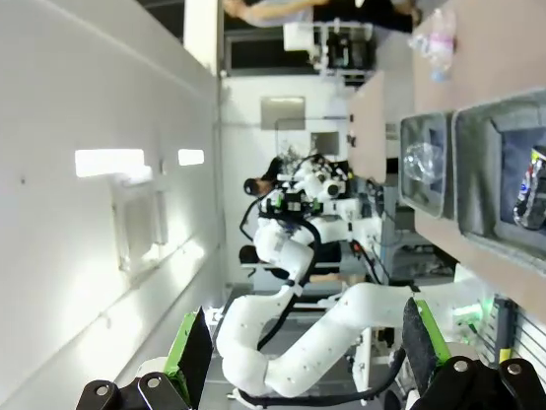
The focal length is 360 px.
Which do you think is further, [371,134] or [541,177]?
[371,134]

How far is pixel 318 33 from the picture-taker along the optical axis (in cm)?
476.8

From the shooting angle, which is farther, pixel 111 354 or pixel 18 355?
pixel 111 354

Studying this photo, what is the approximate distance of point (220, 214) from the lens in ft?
19.36

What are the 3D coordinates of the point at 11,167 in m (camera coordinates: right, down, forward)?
(-1.354, -0.208, 1.515)

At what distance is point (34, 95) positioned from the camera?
168.4cm

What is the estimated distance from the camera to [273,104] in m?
6.06

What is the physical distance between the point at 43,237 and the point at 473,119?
2078mm

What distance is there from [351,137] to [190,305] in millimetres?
2745

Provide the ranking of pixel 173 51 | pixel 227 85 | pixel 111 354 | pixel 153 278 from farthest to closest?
pixel 227 85
pixel 173 51
pixel 153 278
pixel 111 354

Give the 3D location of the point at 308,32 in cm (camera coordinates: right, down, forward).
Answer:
(51.0, -254.3, 487.1)

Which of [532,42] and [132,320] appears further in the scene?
[132,320]

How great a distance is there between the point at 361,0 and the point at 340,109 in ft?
13.21

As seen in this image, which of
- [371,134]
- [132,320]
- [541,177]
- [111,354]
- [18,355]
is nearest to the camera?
[541,177]

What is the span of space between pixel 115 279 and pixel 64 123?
121.8cm

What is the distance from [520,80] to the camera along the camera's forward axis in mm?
456

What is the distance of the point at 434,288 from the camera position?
894 mm

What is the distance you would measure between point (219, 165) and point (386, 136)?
4448mm

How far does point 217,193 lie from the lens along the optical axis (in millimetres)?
5799

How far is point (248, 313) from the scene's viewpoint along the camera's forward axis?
0.95m

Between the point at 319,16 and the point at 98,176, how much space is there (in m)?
2.28

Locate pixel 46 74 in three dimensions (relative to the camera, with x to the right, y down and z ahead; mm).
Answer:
(-1361, -794, 1773)

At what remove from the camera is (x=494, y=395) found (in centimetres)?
8.0
